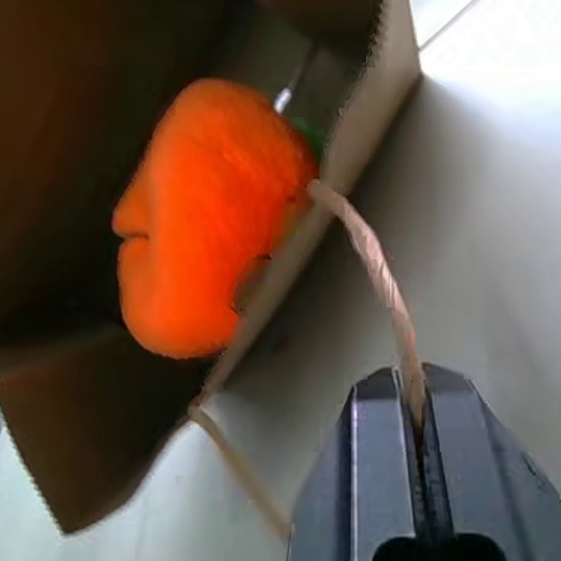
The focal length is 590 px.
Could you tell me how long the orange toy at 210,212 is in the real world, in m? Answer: Probably 0.088 metres.
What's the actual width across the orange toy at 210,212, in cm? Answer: It measures about 5.3 centimetres.
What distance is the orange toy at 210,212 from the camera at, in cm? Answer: About 17.9 centimetres.
